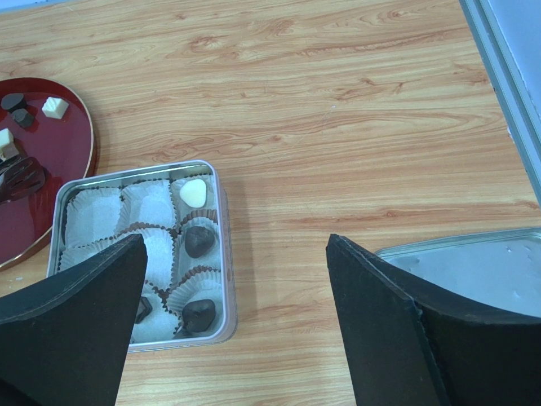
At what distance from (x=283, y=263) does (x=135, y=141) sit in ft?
0.834

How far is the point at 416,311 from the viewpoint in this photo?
77mm

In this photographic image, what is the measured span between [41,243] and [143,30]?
362mm

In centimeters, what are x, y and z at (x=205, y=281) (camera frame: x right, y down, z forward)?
(-6.6, 7.9, 36.2)

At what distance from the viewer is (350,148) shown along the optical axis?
0.440 metres

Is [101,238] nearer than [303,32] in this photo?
Yes

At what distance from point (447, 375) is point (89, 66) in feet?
2.001

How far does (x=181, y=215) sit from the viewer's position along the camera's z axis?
0.391 meters

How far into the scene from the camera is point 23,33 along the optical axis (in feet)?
1.908

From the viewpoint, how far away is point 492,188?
1.335ft

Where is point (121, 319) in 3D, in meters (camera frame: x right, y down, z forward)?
(-0.049, 0.038, 0.115)

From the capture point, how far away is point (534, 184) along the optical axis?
0.409 meters

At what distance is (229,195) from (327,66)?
22.1cm

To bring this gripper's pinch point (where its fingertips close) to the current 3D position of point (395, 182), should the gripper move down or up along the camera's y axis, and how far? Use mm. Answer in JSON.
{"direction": "up", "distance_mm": 39}

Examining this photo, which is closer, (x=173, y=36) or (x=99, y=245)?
(x=99, y=245)

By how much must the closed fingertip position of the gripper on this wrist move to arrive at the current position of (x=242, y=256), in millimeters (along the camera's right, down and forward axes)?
(-17, 42, 248)

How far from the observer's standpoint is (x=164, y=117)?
48.2cm

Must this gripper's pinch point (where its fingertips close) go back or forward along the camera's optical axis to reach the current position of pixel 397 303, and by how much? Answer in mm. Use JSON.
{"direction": "back", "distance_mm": 63}

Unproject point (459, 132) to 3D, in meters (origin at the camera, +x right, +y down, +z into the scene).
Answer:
(0.215, -0.081, 0.436)

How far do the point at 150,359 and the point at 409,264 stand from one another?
27.9cm

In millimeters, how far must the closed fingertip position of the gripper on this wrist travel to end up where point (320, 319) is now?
246

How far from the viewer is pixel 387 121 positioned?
0.450 m

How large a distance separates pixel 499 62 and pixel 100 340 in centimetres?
56.5

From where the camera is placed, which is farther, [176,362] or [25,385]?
[176,362]

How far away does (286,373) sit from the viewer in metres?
0.348

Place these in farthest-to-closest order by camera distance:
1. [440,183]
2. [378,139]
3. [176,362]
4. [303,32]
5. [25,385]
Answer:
1. [303,32]
2. [378,139]
3. [440,183]
4. [176,362]
5. [25,385]

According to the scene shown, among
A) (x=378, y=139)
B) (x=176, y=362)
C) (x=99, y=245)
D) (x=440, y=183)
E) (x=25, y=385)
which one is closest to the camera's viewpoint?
(x=25, y=385)
